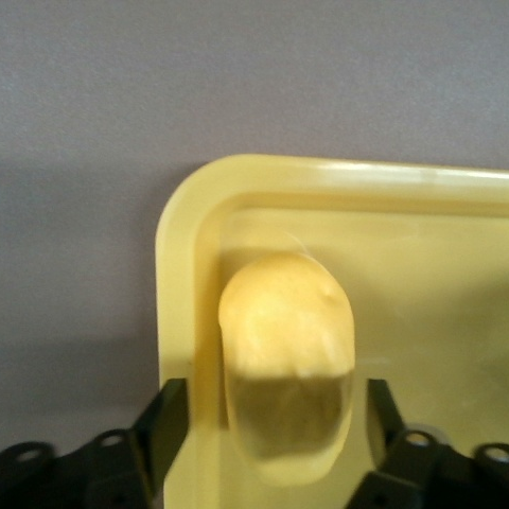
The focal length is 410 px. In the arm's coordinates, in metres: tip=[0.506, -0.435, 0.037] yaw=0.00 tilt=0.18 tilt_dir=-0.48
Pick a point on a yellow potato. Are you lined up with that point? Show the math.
Yellow potato: pixel (287, 361)
Going straight down, the gripper lands at: (277, 414)
Offset right in the picture ≈ 0.004 m
Offset up in the picture ≈ 0.029 m
Picture right, in the arm's axes = (cos(yaw), sin(yaw)) = (cos(0.00), sin(0.00)) = (1.000, 0.000)
Picture up, in the arm's axes = (-sin(yaw), cos(yaw)) = (0.000, 1.000)
Move = offset right × picture right + offset up × picture up = 0.004 × (1.000, 0.000) + 0.029 × (0.000, 1.000) = (0.004, 0.029) m
New position = tip + move = (0.506, -0.435) + (0.004, 0.029) = (0.510, -0.406) m
Length of the move = √(0.004² + 0.029²) = 0.029 m
Lined up (within 0.02 m)? 0.029 ≥ 0.02, so no
